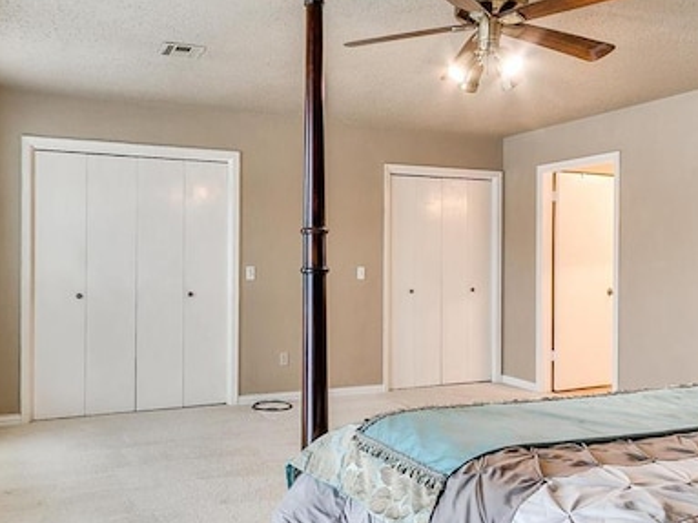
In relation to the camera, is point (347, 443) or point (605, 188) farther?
point (605, 188)

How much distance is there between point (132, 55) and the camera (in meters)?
3.65

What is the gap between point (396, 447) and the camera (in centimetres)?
159

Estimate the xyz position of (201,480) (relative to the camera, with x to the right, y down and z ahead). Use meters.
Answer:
(-0.79, 1.16, 3.46)

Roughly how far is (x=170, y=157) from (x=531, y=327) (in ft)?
11.3

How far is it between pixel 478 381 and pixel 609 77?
3104 mm

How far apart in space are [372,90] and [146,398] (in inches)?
112

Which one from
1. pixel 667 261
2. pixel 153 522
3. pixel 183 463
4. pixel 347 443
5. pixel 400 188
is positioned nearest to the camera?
pixel 347 443

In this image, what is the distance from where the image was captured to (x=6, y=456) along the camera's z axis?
379cm

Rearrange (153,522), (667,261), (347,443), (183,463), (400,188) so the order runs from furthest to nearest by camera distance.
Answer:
(400,188) > (667,261) > (183,463) > (153,522) > (347,443)

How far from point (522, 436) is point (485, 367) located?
485 centimetres

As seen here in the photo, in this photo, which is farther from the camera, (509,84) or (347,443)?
(509,84)

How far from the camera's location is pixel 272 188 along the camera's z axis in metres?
5.33

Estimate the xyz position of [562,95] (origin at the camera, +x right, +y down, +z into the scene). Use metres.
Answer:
(1.47, -1.15, 4.64)

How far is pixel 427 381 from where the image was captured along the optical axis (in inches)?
237

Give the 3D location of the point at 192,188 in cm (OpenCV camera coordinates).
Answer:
(-123, -57, 506)

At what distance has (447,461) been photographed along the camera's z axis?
1.45m

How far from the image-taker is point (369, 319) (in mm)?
5726

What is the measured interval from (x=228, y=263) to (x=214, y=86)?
4.75 feet

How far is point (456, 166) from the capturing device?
6084mm

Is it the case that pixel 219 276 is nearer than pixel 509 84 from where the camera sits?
No

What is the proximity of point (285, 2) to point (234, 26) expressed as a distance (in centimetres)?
41

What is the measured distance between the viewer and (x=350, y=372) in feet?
18.5
